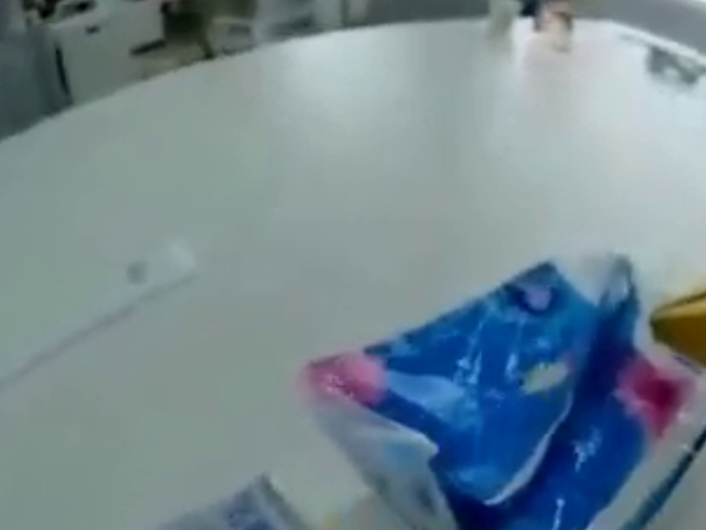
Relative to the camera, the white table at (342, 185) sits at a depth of 42 cm.
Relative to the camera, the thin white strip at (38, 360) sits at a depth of 28 cm.
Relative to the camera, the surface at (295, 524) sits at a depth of 17 cm.
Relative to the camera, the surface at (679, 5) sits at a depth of 153 cm.
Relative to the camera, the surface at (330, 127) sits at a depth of 52 cm.
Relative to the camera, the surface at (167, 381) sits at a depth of 26 cm.
